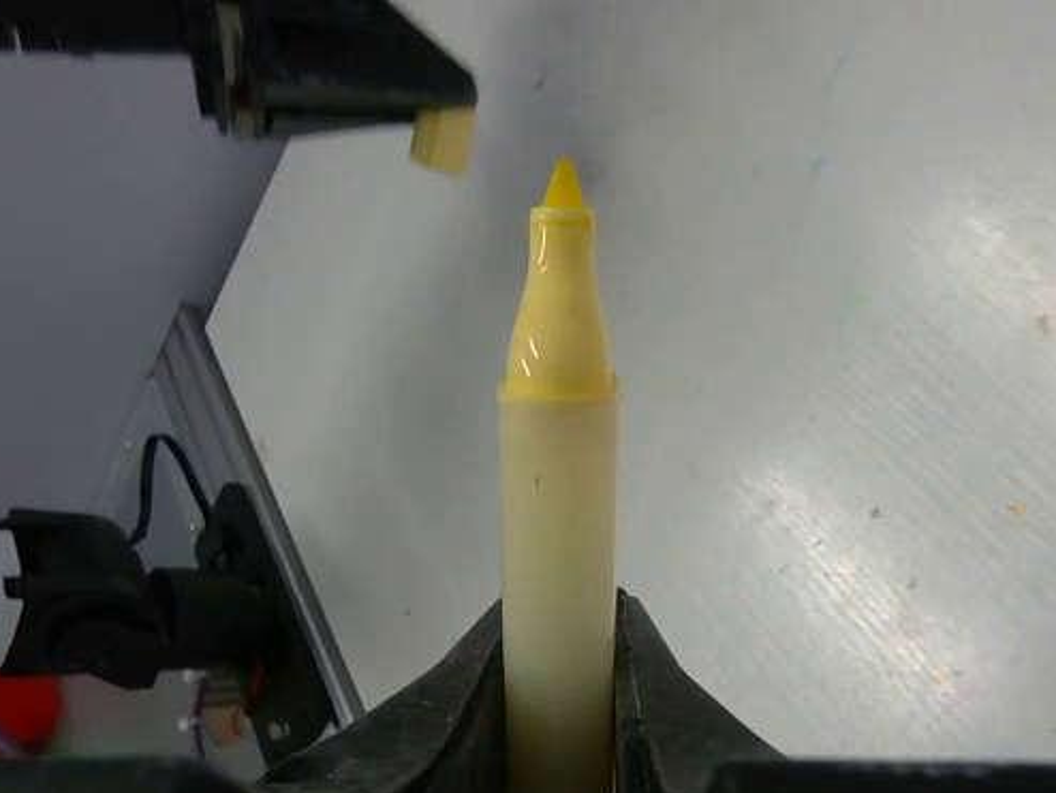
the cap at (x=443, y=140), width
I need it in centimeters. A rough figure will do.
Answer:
I'd say 2 cm.
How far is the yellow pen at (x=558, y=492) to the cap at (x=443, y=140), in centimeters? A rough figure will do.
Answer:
The distance is about 29 cm.
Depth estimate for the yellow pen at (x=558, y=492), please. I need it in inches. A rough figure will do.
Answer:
Its depth is about 4 in.
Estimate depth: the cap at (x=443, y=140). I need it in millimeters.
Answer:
Looks like 337 mm.
